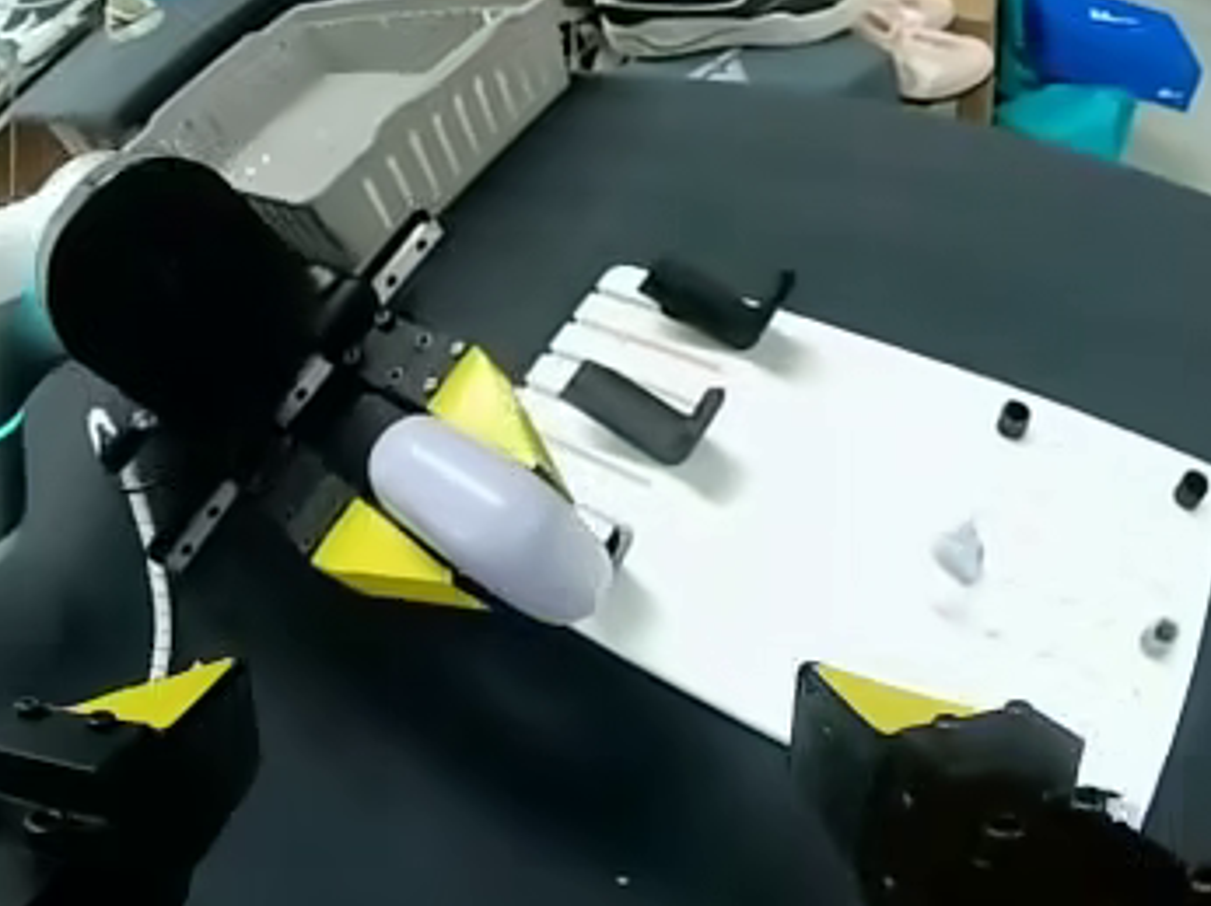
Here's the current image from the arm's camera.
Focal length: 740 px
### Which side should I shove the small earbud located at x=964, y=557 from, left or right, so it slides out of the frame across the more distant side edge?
Right

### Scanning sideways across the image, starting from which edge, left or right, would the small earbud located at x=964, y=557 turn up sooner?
Right

